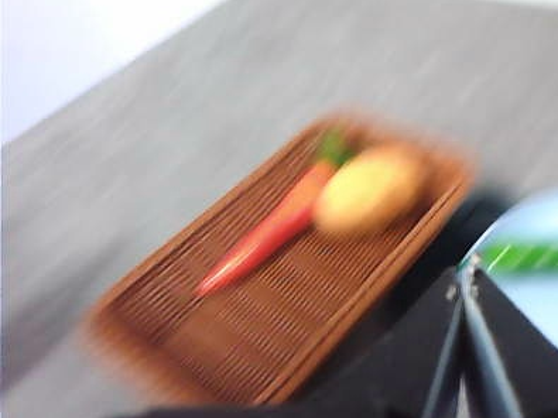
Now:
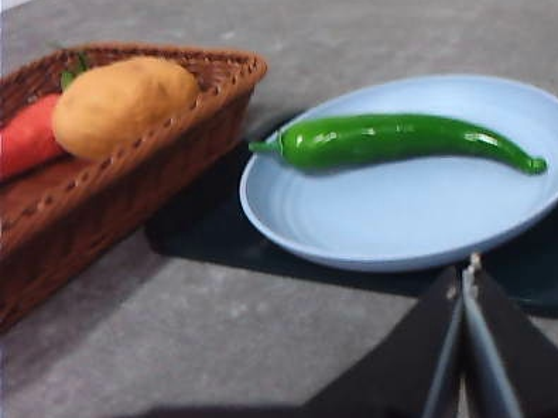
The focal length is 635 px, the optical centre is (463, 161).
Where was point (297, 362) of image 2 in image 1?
out of view
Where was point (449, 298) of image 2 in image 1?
on the gripper
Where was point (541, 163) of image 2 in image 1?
out of view
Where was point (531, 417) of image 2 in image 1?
on the gripper
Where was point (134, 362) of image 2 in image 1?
out of view
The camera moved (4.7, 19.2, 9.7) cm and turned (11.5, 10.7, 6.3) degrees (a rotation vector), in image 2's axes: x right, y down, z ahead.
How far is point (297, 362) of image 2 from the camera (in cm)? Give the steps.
In image 1: out of view, so can't triangulate
Estimated depth ≈ 28.5 cm
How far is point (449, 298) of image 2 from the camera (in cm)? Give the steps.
In image 1: it moves with the camera, so can't triangulate
Estimated depth ≈ 11.2 cm
